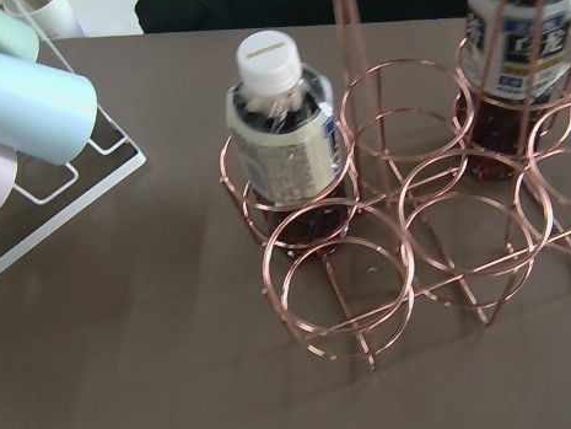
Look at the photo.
Between pixel (249, 140) and pixel (120, 10), how far is it (centimetres)? Just the number. 65.8
Pixel (28, 118) — depth (centimetres)? Just the number. 43.8
Depth reading at pixel (120, 10) (centimetres)? Just the number. 90.7
So which is further, pixel (204, 416) or pixel (249, 140)? pixel (204, 416)
I want to know how far pixel (22, 341) is from the camera. [centimetres] Just the number. 50.1
